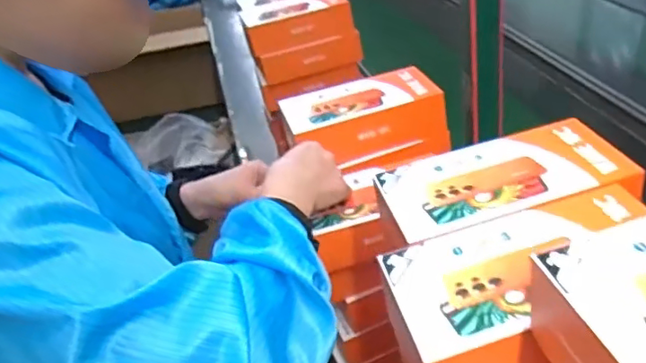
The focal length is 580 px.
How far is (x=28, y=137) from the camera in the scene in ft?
1.439

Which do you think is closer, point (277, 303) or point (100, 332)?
point (100, 332)

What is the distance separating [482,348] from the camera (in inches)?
12.39

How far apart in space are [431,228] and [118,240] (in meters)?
0.225

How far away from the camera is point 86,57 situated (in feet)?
1.776

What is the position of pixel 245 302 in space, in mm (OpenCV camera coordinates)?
(-53, 87, 421)

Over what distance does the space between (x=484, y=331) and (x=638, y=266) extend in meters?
0.096

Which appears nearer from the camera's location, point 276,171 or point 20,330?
point 20,330

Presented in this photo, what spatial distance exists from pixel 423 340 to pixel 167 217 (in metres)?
0.401

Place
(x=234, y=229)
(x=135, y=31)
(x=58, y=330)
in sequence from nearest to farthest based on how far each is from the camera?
1. (x=58, y=330)
2. (x=234, y=229)
3. (x=135, y=31)

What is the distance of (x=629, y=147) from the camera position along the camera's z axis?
1.114 metres

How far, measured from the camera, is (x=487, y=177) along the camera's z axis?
17.11 inches

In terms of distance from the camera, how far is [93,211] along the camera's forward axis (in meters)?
0.458

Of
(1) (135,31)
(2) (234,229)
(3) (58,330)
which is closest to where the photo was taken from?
(3) (58,330)

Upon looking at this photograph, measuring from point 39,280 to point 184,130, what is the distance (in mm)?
1535

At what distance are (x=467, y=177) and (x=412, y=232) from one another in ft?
0.251

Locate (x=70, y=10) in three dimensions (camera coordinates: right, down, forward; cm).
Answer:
(-19.3, -13.3, 49.7)

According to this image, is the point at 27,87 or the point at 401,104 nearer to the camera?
the point at 27,87

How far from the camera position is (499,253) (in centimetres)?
36.5

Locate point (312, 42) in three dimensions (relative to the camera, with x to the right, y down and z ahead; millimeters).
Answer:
(-11, -249, 1072)

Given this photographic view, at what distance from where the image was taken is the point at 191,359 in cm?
39.3

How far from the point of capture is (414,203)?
1.387 ft
